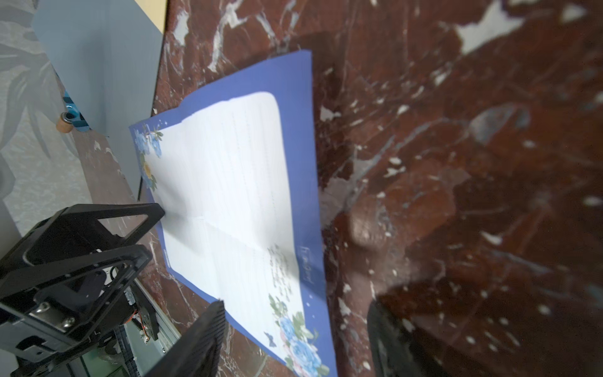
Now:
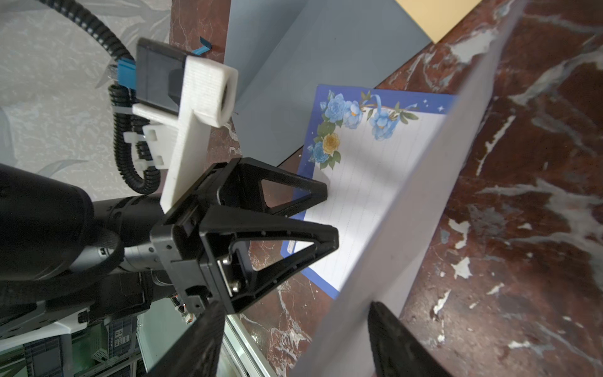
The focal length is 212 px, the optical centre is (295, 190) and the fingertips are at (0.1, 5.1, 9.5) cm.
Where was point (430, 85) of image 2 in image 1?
[176, 71]
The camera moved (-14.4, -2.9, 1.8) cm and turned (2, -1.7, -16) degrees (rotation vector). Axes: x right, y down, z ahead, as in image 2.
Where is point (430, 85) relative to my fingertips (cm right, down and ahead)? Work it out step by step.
Match in image 1: (176, 71)
Lens distortion: small
Without the rotation = (176, 71) rotated by (-2, 1.7, 16) degrees = (221, 56)
Disparity in x = 221 - 430 = -209 px
Pixels from centre = 221 - 295 = -74 px
Depth = (focal length * move right - pixels from centre * move ahead) / disparity = (212 * (-14.4) - (-74) * 1.8) / (-209) = (-3052.8 - (-133.2)) / (-209) = -2919.6 / (-209) = 14.0 cm
Right of the camera: about 9.0 cm
Down from the camera: about -6.5 cm
Offset = (right, down, depth) - fingertips = (9.0, -6.5, 14.0) - (0.1, 5.1, 9.5) = (8.9, -11.6, 4.5) cm
Between the fingers? no
